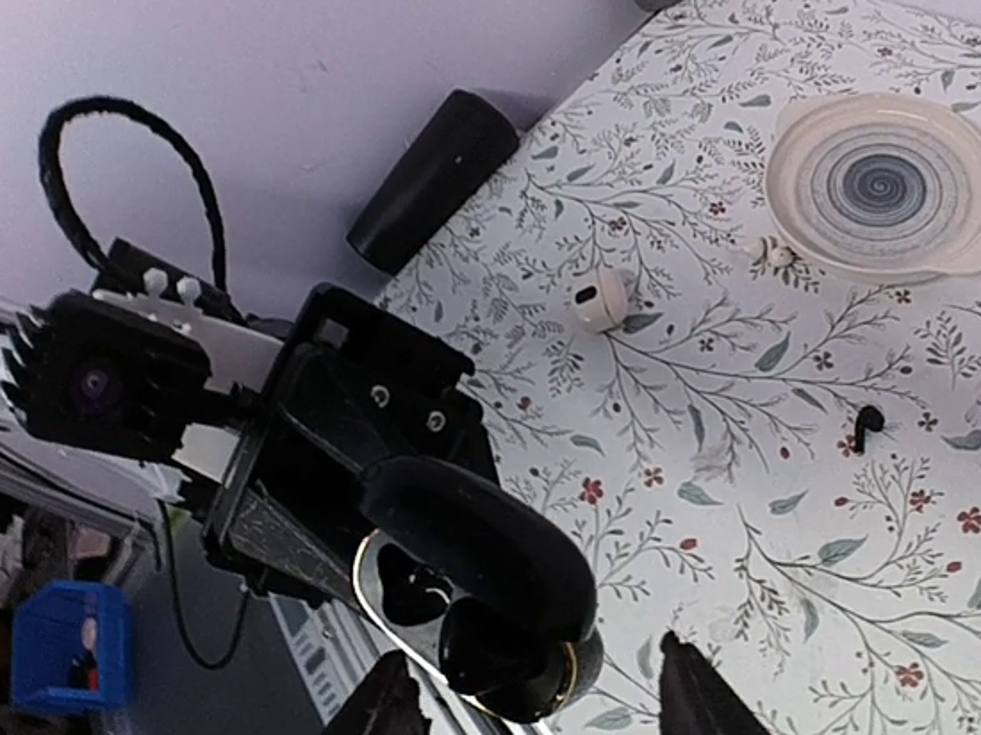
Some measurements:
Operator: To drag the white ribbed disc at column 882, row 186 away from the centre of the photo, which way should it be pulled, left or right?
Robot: Right
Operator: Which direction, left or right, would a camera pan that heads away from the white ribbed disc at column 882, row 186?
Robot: Left
